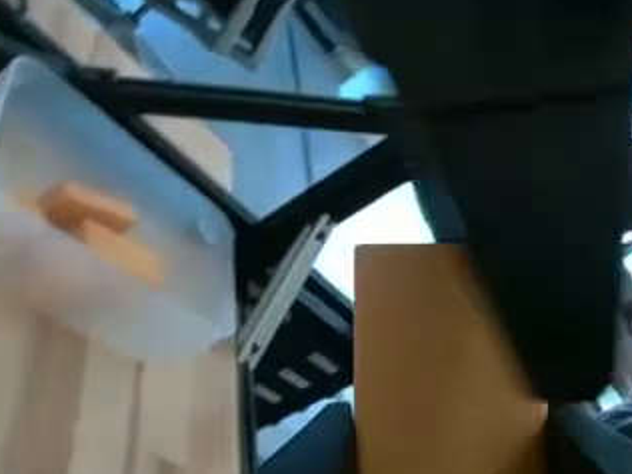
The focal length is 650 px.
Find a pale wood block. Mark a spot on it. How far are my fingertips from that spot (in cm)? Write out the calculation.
Where the fingertips would meet: pixel (438, 436), depth ≈ 11.0 cm
Pale wood block: pixel (449, 415), depth ≈ 9.3 cm
Forward = object depth - fingertip depth = 9.3 - 11.0 = -1.7 cm
Right of the fingertips ≈ 0.0 cm
Down from the fingertips ≈ -0.6 cm
Total distance = sqrt(forward^2 + right^2 + down^2) = sqrt((-1.7)^2 + 0.0^2 + (-0.6)^2) = 1.8 cm
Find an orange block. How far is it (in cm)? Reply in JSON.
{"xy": [77, 205], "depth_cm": 42.4}
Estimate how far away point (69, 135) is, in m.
0.429
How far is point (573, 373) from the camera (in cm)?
7.6
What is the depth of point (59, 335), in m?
0.398
